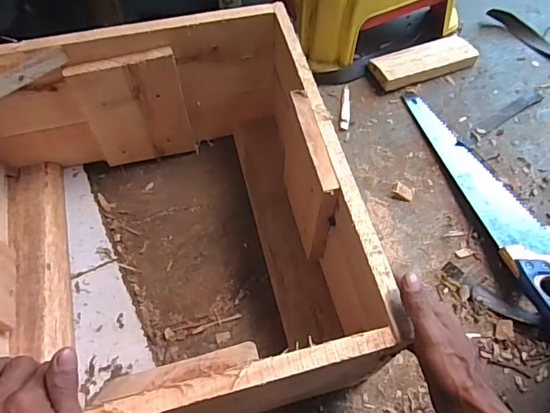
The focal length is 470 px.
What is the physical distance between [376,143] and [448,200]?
15.9 centimetres

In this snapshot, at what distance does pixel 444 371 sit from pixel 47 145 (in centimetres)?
67.2

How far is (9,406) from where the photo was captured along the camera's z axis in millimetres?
363

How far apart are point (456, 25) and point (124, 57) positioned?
0.675 m

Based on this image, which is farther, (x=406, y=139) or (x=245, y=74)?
(x=406, y=139)

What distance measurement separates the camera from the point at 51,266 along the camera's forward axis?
2.283 ft

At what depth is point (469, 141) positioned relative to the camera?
82.8cm

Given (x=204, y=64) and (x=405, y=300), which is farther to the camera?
(x=204, y=64)

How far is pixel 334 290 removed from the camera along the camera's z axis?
0.672 meters

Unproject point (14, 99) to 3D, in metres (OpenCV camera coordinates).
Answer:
(-0.363, -0.149, 0.675)

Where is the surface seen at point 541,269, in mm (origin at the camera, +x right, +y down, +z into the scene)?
(392, 93, 672)

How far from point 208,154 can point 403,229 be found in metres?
0.358

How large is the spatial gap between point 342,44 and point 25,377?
2.365 feet

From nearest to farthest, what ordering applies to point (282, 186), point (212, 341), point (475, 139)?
point (212, 341), point (282, 186), point (475, 139)

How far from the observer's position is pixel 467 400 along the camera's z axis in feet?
1.255

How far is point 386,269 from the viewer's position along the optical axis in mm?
463

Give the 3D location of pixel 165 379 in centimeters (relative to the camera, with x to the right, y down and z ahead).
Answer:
(-9.6, 15.3, 41.2)

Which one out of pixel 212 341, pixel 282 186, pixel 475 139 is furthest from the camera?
pixel 475 139

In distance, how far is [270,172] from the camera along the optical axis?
2.513 ft

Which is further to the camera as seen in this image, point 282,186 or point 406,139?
point 406,139

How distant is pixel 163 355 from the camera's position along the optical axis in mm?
665

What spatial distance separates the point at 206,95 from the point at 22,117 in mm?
268

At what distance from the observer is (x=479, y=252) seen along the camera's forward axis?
723mm
